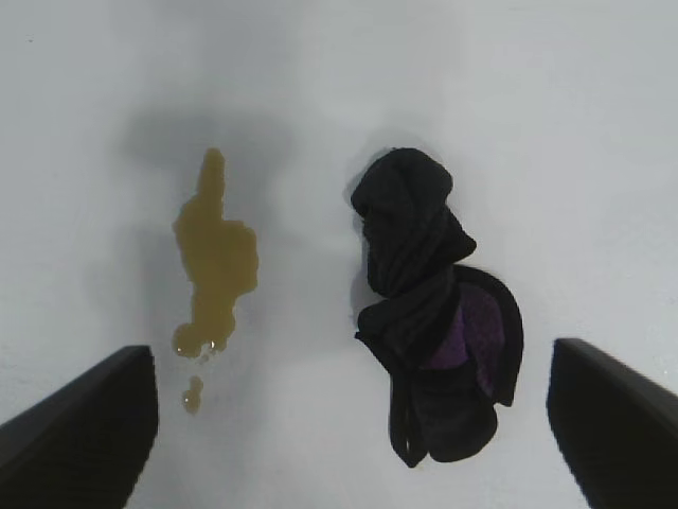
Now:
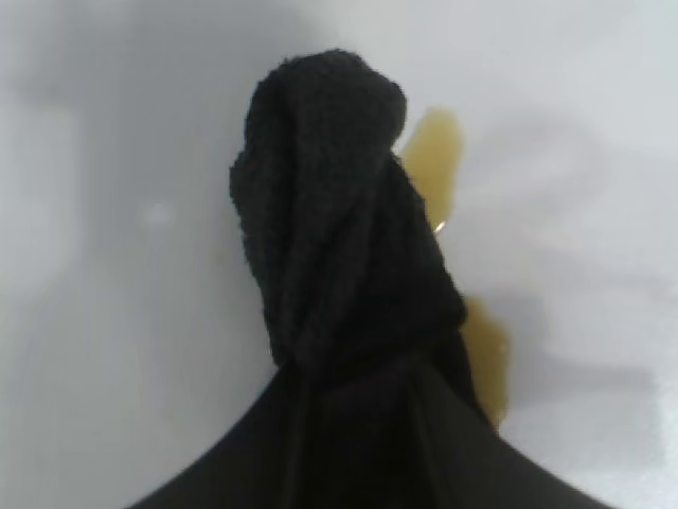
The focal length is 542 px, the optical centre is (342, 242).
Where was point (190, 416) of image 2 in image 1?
[135, 286]
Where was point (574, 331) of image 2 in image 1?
[289, 212]
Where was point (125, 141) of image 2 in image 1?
[92, 168]
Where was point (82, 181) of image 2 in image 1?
[75, 190]
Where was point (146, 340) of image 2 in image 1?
[112, 256]
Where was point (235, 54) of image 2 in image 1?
[135, 120]
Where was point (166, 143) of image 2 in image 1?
[110, 166]
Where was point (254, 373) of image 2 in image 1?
[161, 261]
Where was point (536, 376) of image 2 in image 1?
[278, 235]
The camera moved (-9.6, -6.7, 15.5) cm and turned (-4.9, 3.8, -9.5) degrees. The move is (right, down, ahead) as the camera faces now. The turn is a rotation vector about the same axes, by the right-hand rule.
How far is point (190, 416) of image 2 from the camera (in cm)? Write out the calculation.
Same point in image 1: (135, 286)
Lens distortion: small
Without the rotation = (135, 286) rotated by (4.9, -3.8, 9.5) degrees = (92, 202)
Shift in y = 202 - 416 = -214 px
Pixels from centre = 202 - 242 = -40 px
Depth = (focal length · move down - pixels from centre · move ahead) / shift = (542 · (-6.7) - (-40) · 15.5) / (-214) = (-3631.4 - (-620)) / (-214) = -3011.4 / (-214) = 14.1 cm
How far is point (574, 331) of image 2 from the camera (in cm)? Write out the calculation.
Same point in image 1: (289, 212)
Lens distortion: small
Without the rotation = (289, 212) rotated by (4.9, -3.8, 9.5) degrees = (262, 153)
Shift in x = 262 - 574 = -312 px
Pixels from centre = 262 - 342 = -80 px
Depth = (focal length · move right - pixels from centre · move ahead) / shift = (542 · (-9.6) - (-80) · 15.5) / (-312) = (-5203.2 - (-1240)) / (-312) = -3963.2 / (-312) = 12.7 cm
